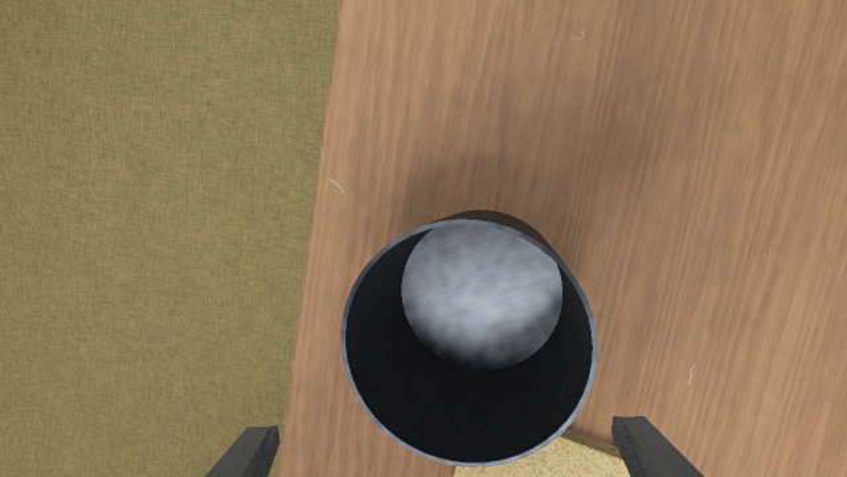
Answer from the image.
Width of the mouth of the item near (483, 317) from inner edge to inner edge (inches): 3
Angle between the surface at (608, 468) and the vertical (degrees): 90
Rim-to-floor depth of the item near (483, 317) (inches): 3
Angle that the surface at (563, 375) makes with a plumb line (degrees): 4
